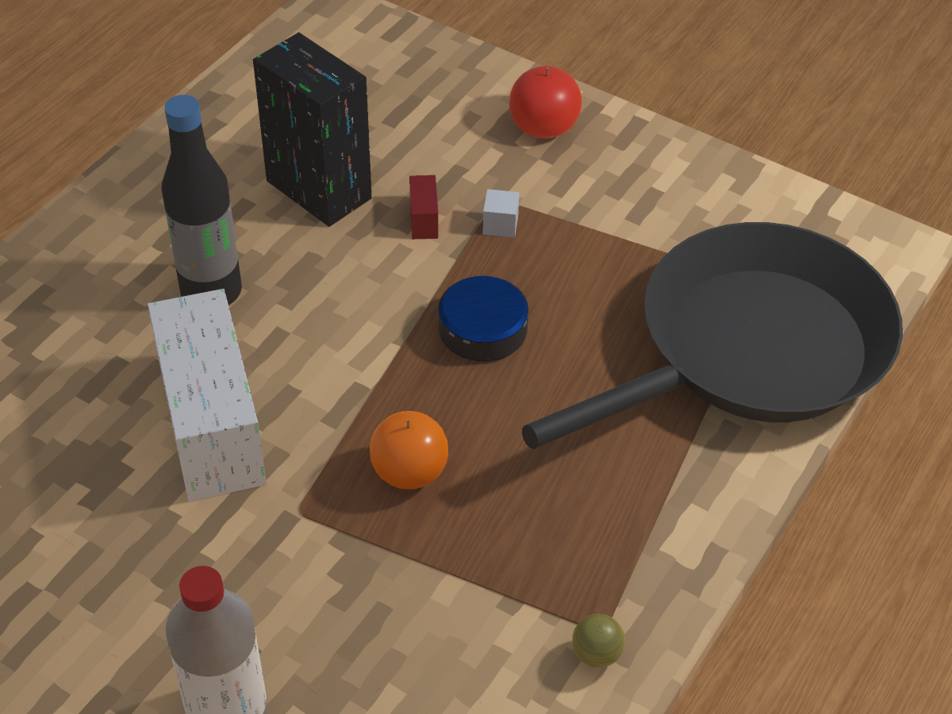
How much distance separates the camera from the bottle at <215, 648>? Measure in meters.
Answer: 1.14 m
ok so the ball at <598, 640> and the spot at <342, 151>, which one is further away from the camera in this shot
Answer: the spot at <342, 151>
Let me know the depth of the cube at <500, 213>. Measure in meters.
Answer: 1.59 m
Estimate the distance between the camera and the box at <314, 128>. Measure in meters.
Answer: 1.53 m
What distance is the spot at <842, 447> from the camera at? Measure in meters.
Answer: 2.46 m
